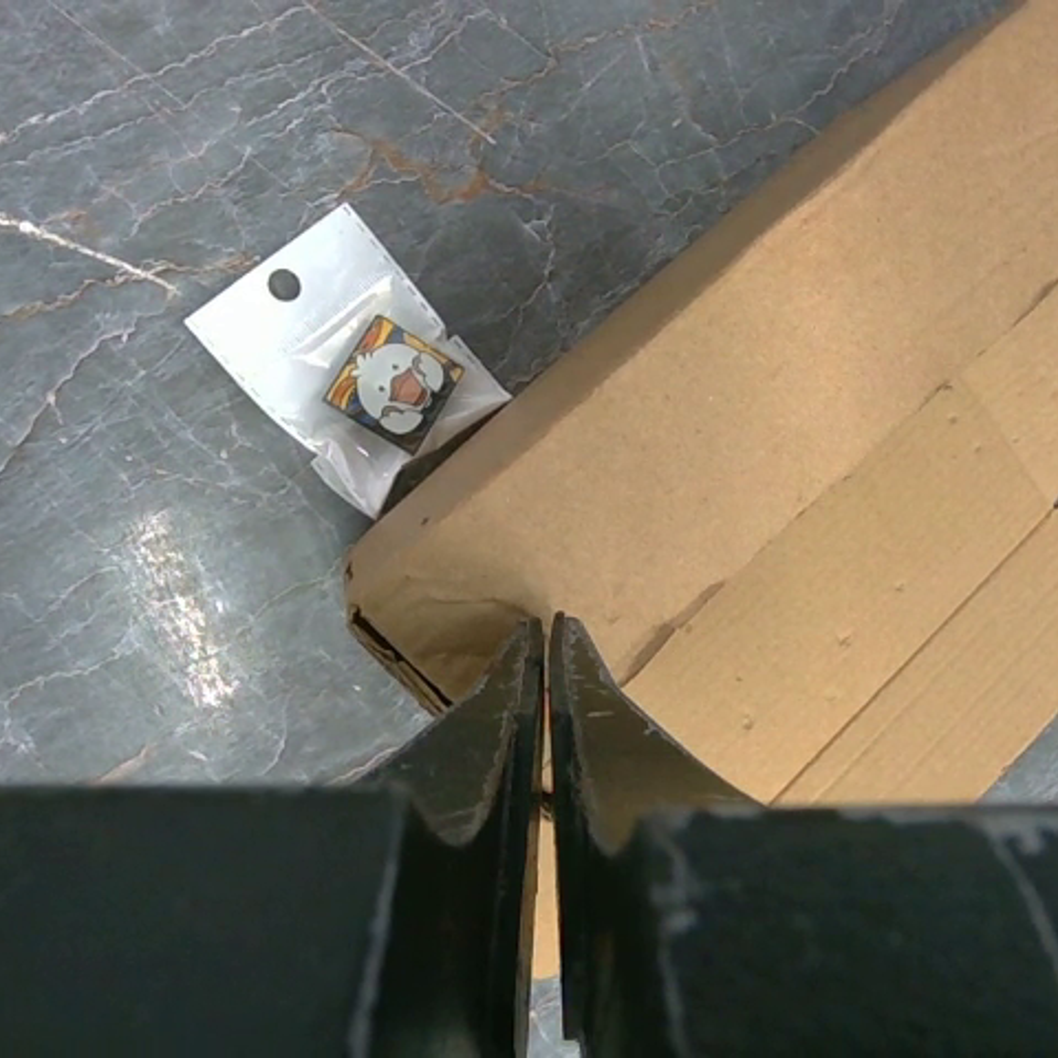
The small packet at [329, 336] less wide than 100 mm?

Yes

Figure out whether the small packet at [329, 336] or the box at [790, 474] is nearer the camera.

That would be the box.

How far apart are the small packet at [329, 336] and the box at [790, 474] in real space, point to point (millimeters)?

122 mm or so.

